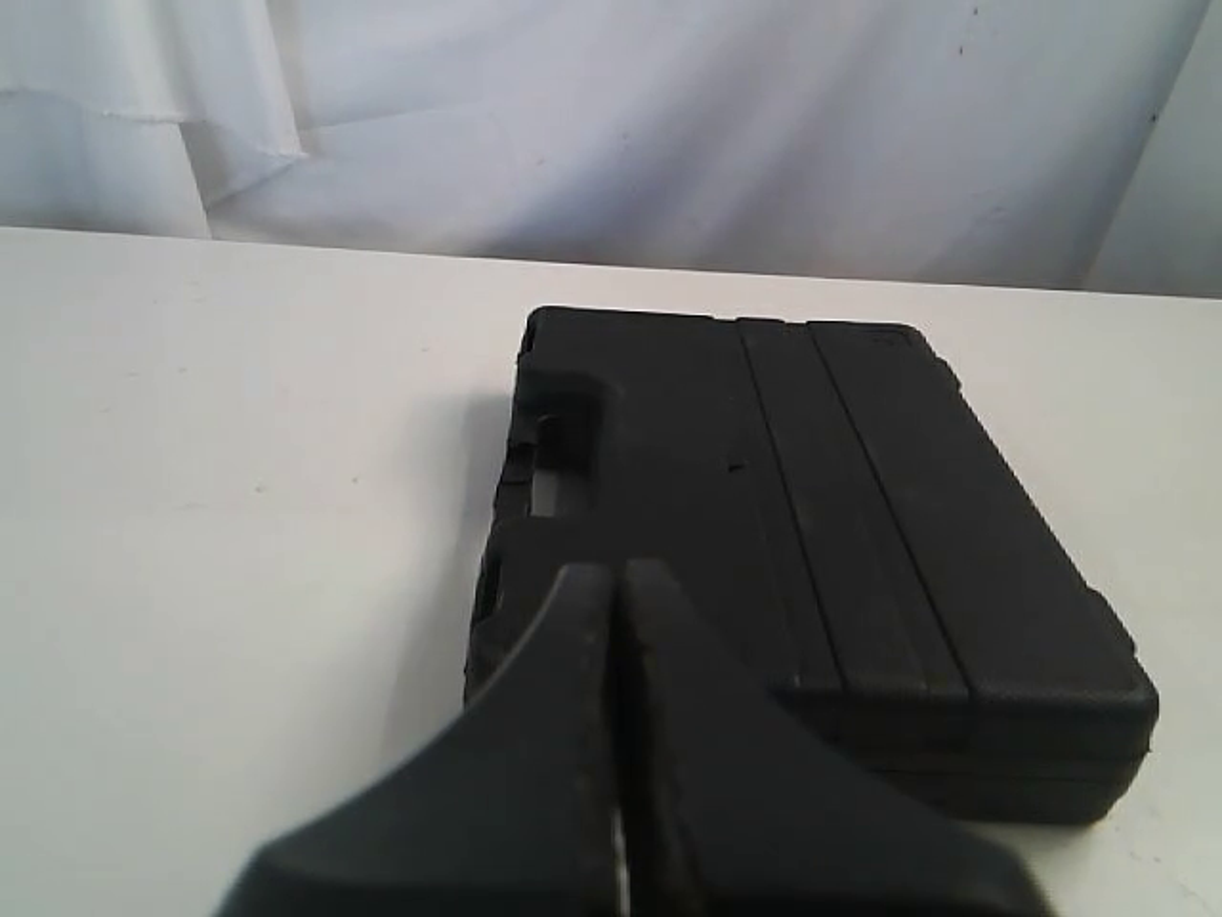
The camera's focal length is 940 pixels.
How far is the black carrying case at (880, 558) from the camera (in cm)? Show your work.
Real span ~ 23.9 cm
Edges: (504, 465), (1116, 617)
Span in pixels = sqrt((1116 - 504)**2 + (617 - 465)**2) = 631 px
Distance from the camera = focal length * real span / span in pixels = 940 * 23.9 / 631 = 35.6 cm
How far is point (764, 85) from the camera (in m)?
0.78
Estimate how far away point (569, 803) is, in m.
0.06
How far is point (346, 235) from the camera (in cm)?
85.5
